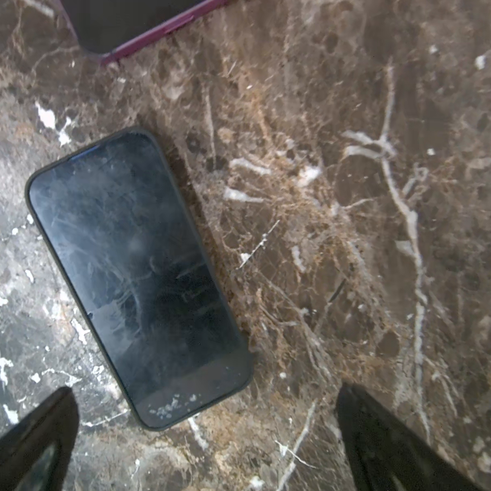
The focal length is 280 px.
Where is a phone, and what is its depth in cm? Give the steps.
Location: (105, 200)
Edge pixels: (80, 150), (205, 407)
Size in pixels = √((205 - 80)² + (407 - 150)²) = 286 px
Actual size ≈ 15.1 cm
Depth = focal length · actual size / size in pixels = 280 · 15.1 / 286 = 14.8 cm
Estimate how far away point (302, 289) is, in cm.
16.7
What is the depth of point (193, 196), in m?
0.159
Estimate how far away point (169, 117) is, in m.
0.153
